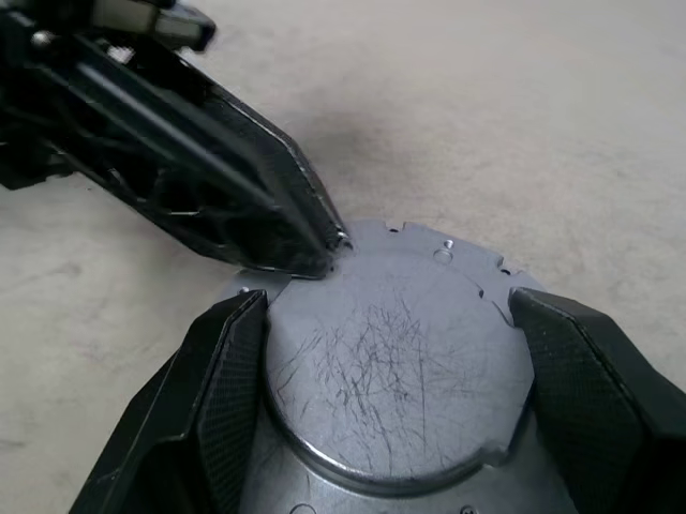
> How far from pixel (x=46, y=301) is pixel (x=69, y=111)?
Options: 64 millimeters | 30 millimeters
64 millimeters
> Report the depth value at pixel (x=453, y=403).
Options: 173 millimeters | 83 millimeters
83 millimeters
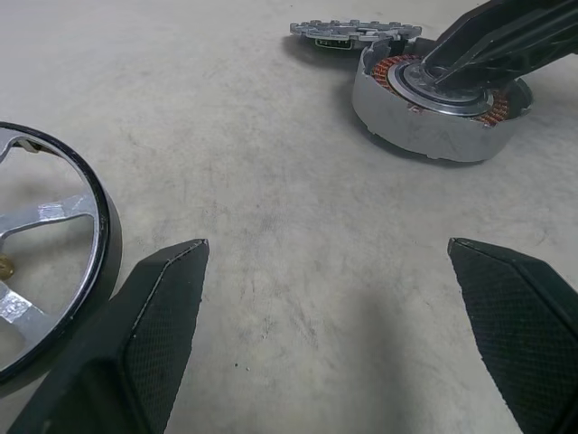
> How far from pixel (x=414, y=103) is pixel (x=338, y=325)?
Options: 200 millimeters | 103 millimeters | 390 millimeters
103 millimeters
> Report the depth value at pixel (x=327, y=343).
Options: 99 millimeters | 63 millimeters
99 millimeters
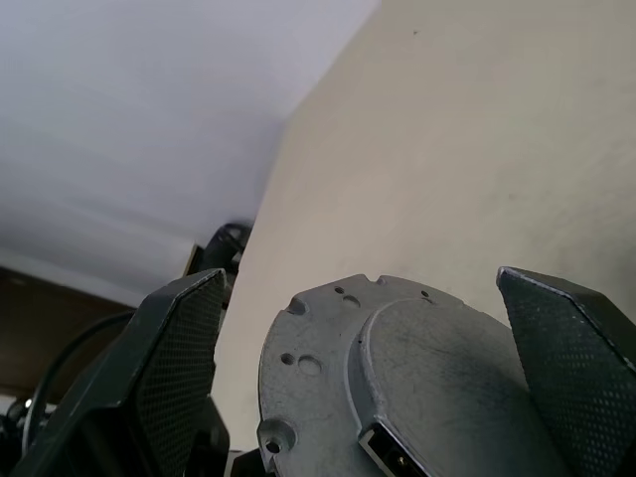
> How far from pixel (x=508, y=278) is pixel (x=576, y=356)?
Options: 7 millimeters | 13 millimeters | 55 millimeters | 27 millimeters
27 millimeters
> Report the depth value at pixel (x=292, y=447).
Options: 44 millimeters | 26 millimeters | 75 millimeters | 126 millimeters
75 millimeters
